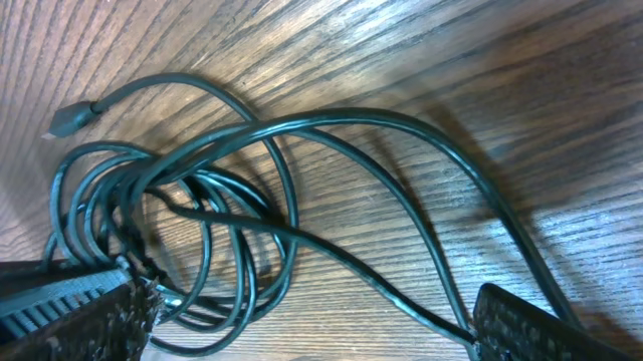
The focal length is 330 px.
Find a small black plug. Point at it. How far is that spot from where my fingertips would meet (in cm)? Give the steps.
Where the fingertips would meet: at (318, 298), depth ≈ 9.5 cm
Small black plug: at (74, 115), depth ≈ 17.2 cm
Ahead = object depth − fingertip depth = 17.2 − 9.5 = 7.7 cm
Right of the fingertips ≈ -13.0 cm
Down from the fingertips ≈ -6.9 cm
Distance = √(ahead² + right² + down²) = √(7.7² + (-13.0)² + (-6.9)²) = 16.6 cm
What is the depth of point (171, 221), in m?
0.188
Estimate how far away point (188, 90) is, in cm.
13.9
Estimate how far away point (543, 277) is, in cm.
10.8
